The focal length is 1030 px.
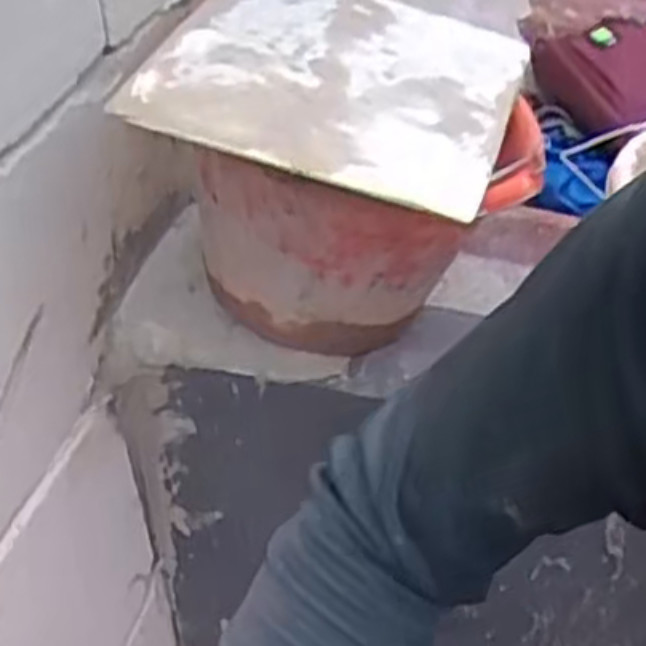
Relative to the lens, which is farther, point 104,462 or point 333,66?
point 104,462

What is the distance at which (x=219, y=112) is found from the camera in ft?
1.674

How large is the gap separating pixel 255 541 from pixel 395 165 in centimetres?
38.1

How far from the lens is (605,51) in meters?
0.949

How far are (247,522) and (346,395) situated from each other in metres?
0.155

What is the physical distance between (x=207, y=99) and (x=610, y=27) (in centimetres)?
58.4

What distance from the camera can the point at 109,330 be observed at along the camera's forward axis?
0.689 meters

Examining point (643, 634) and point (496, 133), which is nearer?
point (496, 133)

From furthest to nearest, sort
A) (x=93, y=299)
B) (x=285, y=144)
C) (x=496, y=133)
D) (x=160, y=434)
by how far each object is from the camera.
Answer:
(x=160, y=434) > (x=93, y=299) > (x=496, y=133) > (x=285, y=144)

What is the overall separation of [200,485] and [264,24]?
1.091ft

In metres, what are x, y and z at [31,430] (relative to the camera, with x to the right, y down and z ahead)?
(-0.173, 0.064, 0.610)

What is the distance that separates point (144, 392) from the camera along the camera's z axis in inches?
28.45

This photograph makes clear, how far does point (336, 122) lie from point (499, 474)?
0.239 metres

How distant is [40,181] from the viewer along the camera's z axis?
571 mm

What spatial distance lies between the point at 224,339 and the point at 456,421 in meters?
0.342

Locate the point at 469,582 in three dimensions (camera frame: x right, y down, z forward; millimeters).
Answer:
(63, 112, 433)

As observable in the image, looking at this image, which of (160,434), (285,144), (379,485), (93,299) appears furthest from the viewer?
(160,434)

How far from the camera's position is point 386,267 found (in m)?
0.633

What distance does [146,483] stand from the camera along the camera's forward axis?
0.785 metres

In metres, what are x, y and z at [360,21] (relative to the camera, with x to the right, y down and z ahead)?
(0.025, -0.197, 0.704)

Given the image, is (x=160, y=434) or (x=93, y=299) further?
(x=160, y=434)

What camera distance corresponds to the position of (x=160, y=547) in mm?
819

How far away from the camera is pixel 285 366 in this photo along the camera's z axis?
699 mm
